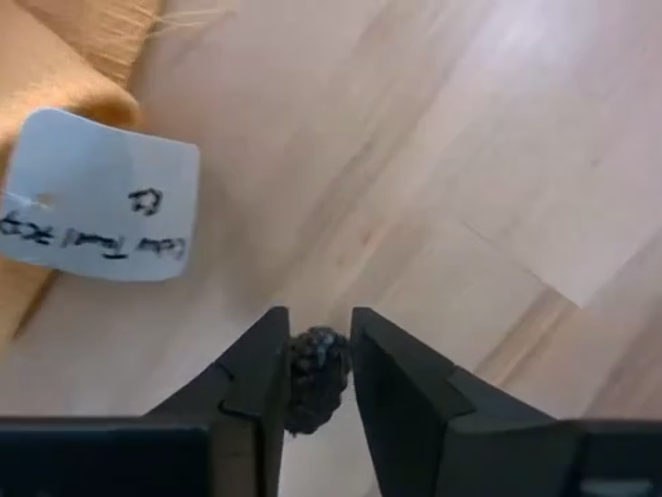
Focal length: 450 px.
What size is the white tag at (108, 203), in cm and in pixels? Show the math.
Actual size ≈ 4.5 cm
Edge pixels: (7, 176), (192, 226)
Apparent size = sqrt((192 - 7)^2 + (226 - 176)^2) = 192 px
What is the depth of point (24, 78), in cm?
9.2
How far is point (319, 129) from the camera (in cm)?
11.4
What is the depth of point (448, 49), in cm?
10.8
